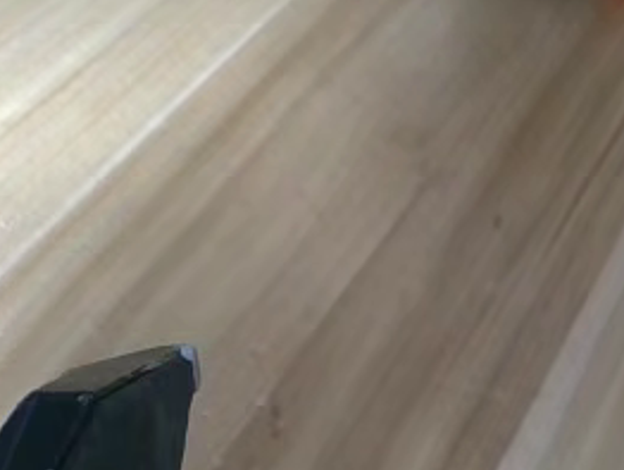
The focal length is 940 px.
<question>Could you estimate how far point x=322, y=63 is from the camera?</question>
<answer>300 mm.</answer>
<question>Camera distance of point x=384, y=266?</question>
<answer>249 mm.</answer>
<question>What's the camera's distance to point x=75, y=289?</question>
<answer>247 mm.</answer>
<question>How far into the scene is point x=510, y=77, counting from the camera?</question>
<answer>295 mm.</answer>
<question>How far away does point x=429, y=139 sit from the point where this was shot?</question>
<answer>278 mm.</answer>
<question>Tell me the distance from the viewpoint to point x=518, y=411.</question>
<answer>222 mm.</answer>
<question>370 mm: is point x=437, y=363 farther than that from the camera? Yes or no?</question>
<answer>No.</answer>
